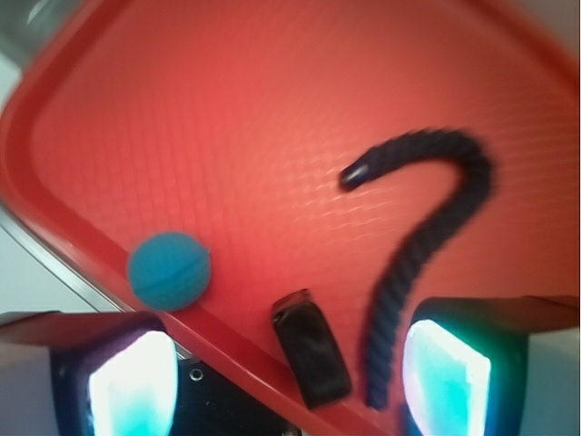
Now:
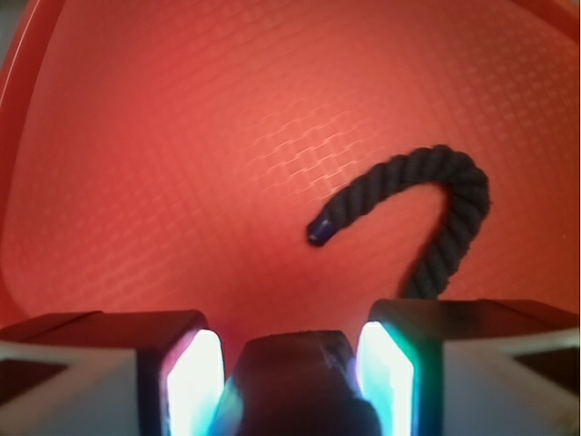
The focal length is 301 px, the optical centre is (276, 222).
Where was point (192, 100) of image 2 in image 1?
[273, 42]
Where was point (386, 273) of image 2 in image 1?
[398, 226]
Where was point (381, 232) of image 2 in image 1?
[402, 189]
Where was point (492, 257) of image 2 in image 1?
[490, 238]
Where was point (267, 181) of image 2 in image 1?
[317, 121]
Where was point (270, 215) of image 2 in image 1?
[312, 150]
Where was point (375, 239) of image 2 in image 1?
[396, 194]
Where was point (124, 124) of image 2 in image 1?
[209, 44]
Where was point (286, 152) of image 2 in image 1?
[339, 103]
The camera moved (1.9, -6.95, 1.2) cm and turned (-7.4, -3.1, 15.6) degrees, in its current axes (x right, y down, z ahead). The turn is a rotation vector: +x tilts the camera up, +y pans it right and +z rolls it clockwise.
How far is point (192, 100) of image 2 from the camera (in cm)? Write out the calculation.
In image 1: (273, 42)
Lens distortion: small
Without the rotation = (273, 42) rotated by (7.4, 3.1, -15.6) degrees = (231, -8)
Parallax in y = -8 − 100 = -108 px
Pixels from centre = -8 − 222 = -230 px
Depth = (focal length × move down − pixels from centre × move ahead) ÷ parallax = (301 × (-6.95) − (-230) × 1.2) ÷ (-108) = (-2091.95 − (-276)) ÷ (-108) = -1815.95 ÷ (-108) = 16.8 cm
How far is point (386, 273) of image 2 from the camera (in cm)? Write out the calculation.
In image 1: (398, 226)
Lens distortion: small
Without the rotation = (398, 226) rotated by (7.4, 3.1, -15.6) degrees = (410, 150)
Parallax in y = 150 − 273 = -123 px
Pixels from centre = 150 − 222 = -72 px
Depth = (focal length × move down − pixels from centre × move ahead) ÷ parallax = (301 × (-6.95) − (-72) × 1.2) ÷ (-123) = (-2091.95 − (-86.4)) ÷ (-123) = -2005.55 ÷ (-123) = 16.3 cm
